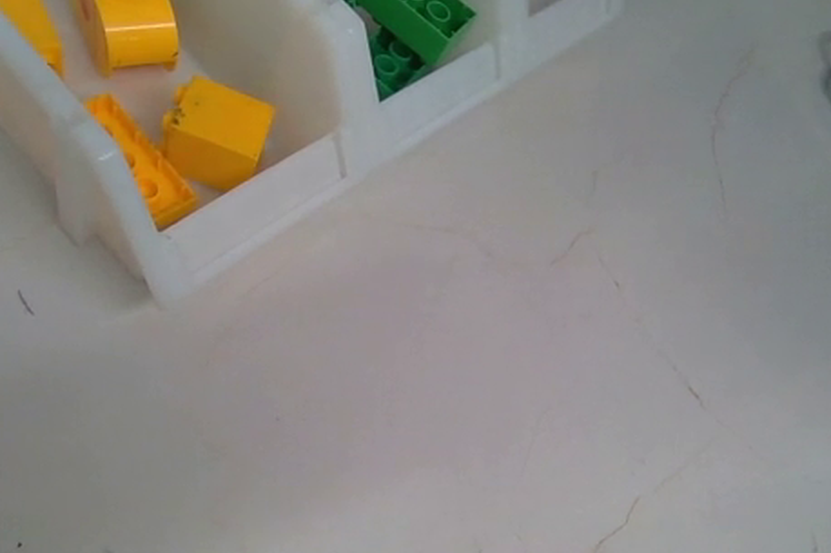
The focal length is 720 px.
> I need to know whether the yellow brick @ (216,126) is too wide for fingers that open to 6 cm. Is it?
No
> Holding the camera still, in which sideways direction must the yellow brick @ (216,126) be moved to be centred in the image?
Right
